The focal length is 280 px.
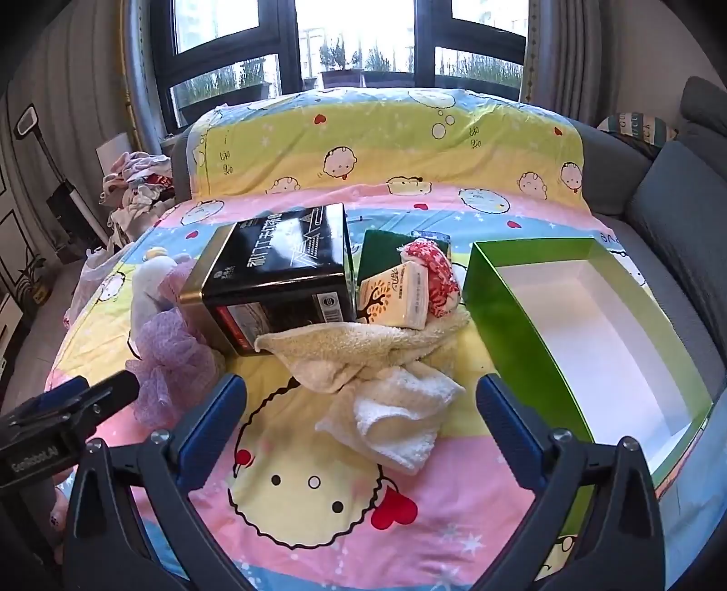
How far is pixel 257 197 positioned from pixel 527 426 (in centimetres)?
68.4

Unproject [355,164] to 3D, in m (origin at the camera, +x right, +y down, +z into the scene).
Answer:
(-0.024, -0.315, 0.607)

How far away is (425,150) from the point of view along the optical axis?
23.63 inches

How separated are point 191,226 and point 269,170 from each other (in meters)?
0.230

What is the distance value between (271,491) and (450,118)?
2.466ft

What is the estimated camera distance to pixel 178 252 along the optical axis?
1.455 ft

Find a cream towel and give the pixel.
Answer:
(385, 391)

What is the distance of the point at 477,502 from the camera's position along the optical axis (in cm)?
15.8

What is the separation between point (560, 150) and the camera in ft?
1.792

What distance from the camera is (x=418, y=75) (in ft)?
3.126

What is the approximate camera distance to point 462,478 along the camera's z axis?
0.580ft

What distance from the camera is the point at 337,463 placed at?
19.0 cm

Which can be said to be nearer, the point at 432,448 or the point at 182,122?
the point at 432,448

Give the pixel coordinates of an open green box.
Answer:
[586, 337]

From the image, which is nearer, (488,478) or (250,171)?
(488,478)

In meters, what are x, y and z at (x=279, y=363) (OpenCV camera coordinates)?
(-0.088, 0.067, 0.272)

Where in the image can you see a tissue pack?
[397, 296]

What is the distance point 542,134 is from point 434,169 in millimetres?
336

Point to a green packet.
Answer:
[381,255]

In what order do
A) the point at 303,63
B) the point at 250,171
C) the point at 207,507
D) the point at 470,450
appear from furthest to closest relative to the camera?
the point at 303,63 → the point at 250,171 → the point at 470,450 → the point at 207,507

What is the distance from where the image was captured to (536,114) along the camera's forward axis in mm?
521
